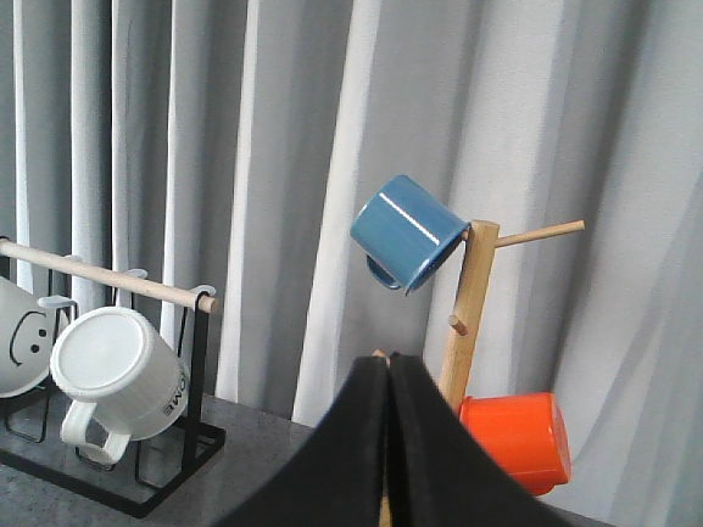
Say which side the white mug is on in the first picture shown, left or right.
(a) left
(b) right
(a)
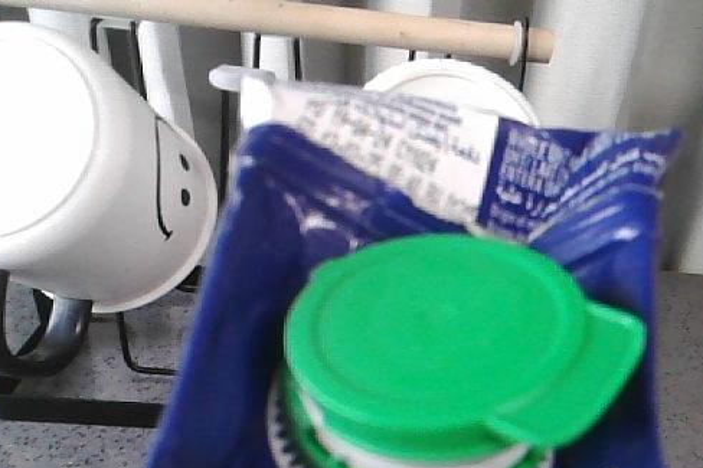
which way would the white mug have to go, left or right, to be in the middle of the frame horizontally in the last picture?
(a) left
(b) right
(b)
